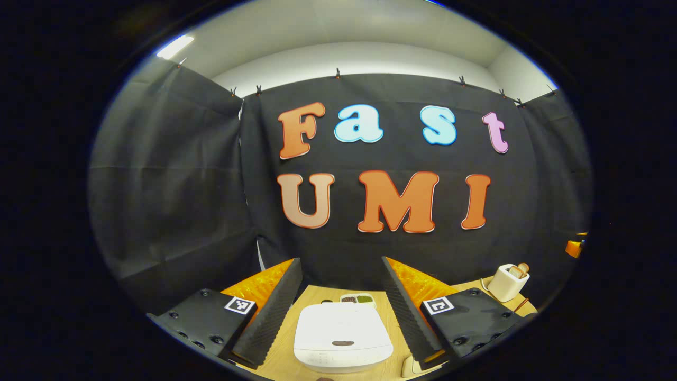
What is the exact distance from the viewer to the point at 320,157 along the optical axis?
798mm

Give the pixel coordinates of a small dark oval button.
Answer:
(342, 344)

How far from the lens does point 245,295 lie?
3.04 inches

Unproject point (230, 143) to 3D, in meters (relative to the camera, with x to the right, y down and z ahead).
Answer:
(-0.641, -0.333, 0.815)

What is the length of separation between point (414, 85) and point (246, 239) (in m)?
1.354

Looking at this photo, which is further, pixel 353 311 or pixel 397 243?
pixel 397 243

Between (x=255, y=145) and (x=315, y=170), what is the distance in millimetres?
459

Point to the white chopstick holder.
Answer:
[506,283]

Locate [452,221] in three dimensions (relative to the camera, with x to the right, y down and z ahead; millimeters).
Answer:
(544, 156, 665)

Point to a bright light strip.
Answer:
(175, 47)

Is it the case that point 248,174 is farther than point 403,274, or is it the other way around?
point 248,174

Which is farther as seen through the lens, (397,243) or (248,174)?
(248,174)

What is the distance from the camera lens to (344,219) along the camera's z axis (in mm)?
791

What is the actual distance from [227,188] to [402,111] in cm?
100.9

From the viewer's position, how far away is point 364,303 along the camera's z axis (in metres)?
0.617

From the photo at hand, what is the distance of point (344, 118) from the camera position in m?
0.764

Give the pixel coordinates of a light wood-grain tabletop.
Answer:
[289,352]

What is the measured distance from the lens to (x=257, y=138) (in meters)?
0.911

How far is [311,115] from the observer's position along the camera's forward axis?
2.624ft

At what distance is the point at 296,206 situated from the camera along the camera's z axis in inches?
33.96

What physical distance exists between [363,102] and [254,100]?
74.7cm
